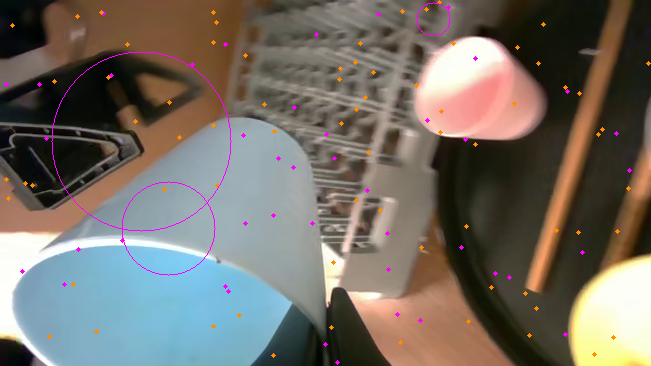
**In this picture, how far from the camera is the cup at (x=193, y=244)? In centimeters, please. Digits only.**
6.7

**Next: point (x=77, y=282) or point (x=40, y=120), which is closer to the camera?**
point (x=77, y=282)

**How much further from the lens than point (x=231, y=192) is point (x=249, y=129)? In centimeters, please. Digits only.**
3.6

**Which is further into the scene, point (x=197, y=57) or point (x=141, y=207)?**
point (x=197, y=57)

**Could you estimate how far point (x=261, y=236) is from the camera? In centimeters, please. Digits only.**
7.8

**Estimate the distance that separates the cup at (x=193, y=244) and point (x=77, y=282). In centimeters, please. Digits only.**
5.4

